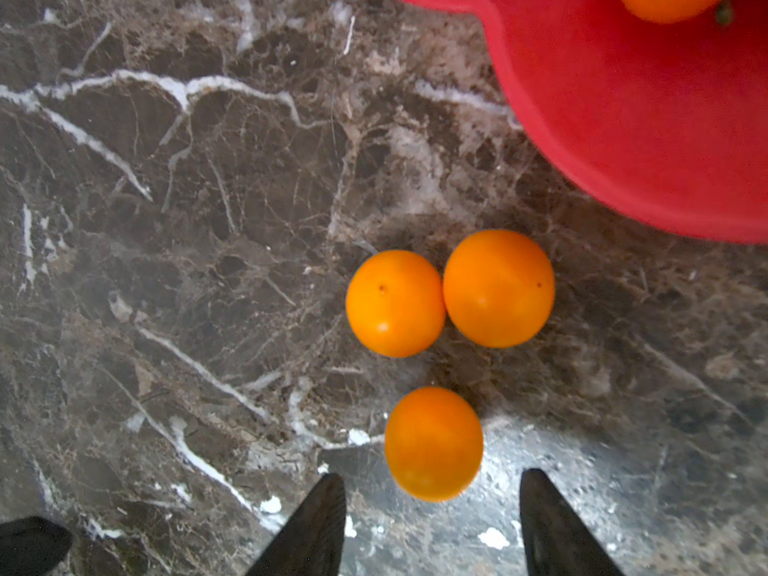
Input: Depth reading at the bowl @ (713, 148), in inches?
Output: About 2.7 inches.
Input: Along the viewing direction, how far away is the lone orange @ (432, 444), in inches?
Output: About 4.0 inches.
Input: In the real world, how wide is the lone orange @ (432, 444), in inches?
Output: About 1.2 inches.
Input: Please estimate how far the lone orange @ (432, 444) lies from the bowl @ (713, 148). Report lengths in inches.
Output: About 3.8 inches.
